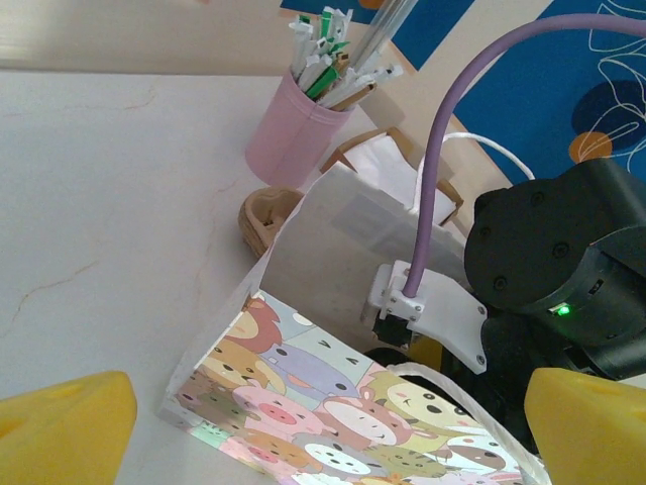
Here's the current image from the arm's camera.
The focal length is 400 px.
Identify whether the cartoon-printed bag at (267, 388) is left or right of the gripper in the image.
left
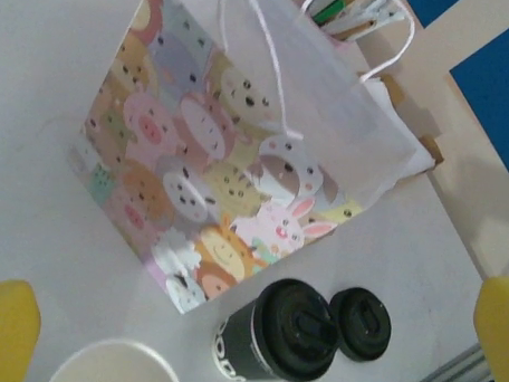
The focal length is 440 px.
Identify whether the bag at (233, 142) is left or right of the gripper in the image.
left
